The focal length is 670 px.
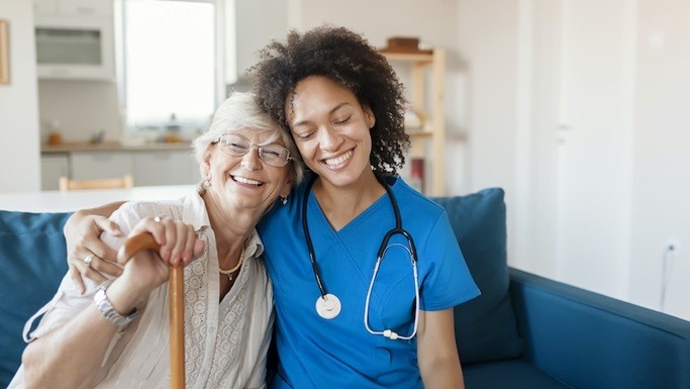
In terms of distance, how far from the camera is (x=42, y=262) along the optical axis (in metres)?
1.53

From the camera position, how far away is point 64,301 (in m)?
1.18

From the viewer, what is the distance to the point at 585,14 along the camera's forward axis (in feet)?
13.1

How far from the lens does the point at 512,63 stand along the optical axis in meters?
4.45

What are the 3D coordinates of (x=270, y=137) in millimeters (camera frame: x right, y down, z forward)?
(-156, -118, 1409)

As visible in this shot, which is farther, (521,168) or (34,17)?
(34,17)

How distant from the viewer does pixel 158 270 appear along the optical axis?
1.09m

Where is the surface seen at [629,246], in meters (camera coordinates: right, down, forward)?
(1.56, 0.28, 3.68)

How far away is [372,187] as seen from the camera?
1.51m

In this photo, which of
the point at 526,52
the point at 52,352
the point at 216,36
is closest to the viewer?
the point at 52,352

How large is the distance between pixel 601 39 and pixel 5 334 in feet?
11.2

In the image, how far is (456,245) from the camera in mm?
1427

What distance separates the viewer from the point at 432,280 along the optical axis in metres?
1.38

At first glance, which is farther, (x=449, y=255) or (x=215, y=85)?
(x=215, y=85)

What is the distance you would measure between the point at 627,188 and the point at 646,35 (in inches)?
31.7

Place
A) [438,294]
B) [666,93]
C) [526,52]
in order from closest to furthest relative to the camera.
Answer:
[438,294] < [666,93] < [526,52]

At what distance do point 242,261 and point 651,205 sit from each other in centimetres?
271

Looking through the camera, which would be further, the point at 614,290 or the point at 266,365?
the point at 614,290

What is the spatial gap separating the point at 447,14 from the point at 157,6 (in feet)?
10.3

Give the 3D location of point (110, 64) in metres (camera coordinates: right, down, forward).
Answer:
(-2.12, -1.18, 6.09)

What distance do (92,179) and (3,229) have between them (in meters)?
4.52

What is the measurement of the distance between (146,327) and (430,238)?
59cm

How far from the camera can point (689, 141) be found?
10.6 ft
